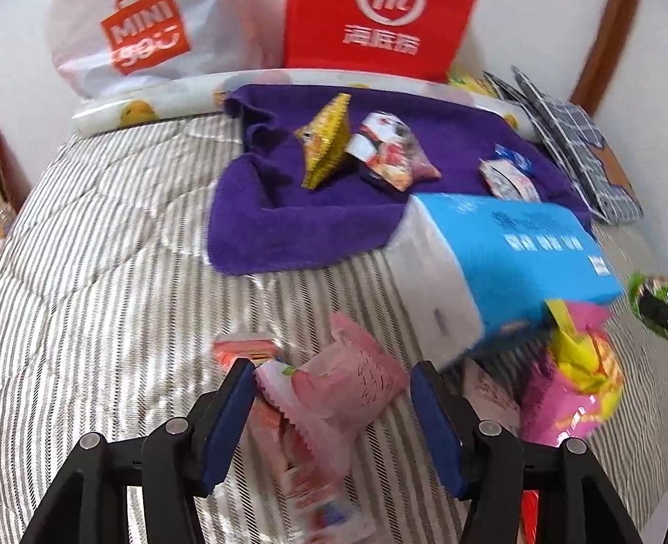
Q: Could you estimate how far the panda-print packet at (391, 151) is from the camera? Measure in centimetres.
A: 19.2
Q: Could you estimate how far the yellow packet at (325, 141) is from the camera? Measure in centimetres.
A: 20.3
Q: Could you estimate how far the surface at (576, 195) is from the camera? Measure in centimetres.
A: 25.6
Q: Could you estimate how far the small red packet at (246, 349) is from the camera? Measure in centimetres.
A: 14.8
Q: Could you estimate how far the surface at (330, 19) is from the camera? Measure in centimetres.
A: 28.2
